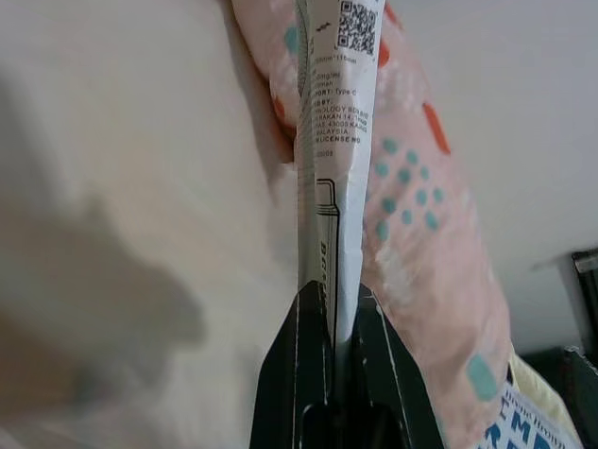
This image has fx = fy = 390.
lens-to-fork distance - no fork visible
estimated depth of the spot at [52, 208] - 6.2 in
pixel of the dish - not visible
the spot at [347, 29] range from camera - 3.2 in
